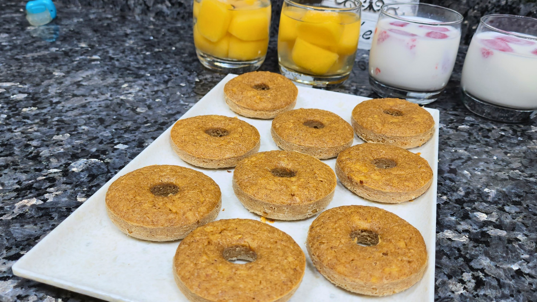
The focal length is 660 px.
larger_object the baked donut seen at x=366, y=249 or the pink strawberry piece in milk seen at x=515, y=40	The baked donut.
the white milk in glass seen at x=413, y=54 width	7.4 cm.
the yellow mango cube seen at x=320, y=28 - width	3.9 cm.
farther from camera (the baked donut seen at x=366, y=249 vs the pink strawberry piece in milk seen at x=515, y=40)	The pink strawberry piece in milk.
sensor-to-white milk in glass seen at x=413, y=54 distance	56.1 cm.
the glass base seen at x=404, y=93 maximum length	6.0 cm.
